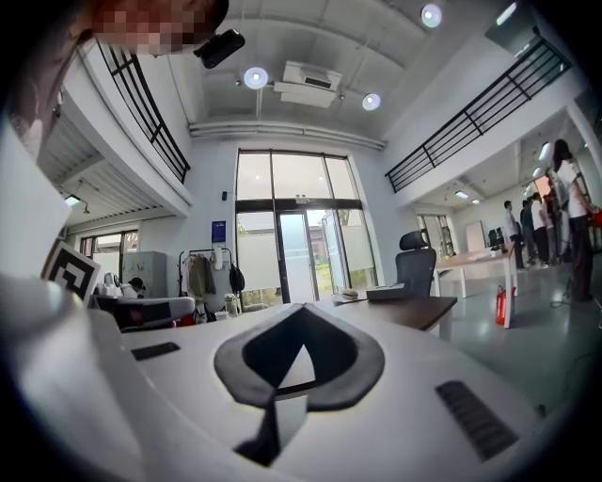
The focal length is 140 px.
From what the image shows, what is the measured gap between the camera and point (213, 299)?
230.5cm

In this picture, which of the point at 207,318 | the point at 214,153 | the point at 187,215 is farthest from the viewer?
the point at 214,153

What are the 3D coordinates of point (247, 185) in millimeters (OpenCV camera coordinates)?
(-1424, -1260, 3384)

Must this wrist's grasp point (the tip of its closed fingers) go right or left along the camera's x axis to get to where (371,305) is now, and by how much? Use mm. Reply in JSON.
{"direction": "right", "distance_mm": 387}

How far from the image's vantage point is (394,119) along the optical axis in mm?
3268

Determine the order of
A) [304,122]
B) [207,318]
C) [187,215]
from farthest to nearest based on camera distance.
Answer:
[304,122] > [187,215] > [207,318]

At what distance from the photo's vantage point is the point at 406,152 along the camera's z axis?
329.7 centimetres

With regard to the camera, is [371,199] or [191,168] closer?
[191,168]

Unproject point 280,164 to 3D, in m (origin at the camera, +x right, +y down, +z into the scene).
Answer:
(-0.643, -2.011, 3.747)

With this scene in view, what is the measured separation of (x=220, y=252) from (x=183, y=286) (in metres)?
0.88

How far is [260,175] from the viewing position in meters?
3.52

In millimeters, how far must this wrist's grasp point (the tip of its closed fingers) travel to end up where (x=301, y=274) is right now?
3181

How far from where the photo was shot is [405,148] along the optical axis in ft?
10.80

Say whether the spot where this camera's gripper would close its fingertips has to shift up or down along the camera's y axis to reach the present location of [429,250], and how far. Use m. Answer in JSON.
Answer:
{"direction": "down", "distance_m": 0.088}

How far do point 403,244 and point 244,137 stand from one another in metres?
4.43

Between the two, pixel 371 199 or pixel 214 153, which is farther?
pixel 371 199

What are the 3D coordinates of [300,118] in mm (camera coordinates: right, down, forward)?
(-93, -3748, 3777)

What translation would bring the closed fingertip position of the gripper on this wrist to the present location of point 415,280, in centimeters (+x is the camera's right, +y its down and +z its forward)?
(109.7, 38.6, 102.8)

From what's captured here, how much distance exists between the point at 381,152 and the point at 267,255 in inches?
200.07

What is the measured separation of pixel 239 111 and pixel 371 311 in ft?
18.16

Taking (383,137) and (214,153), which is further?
(383,137)

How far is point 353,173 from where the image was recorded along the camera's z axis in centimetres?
414.3

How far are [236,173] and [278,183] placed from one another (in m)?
1.13

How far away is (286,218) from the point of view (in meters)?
3.41

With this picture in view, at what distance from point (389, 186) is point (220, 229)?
16.383 feet

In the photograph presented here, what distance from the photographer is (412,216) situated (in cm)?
409.0

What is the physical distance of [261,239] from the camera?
3165 millimetres
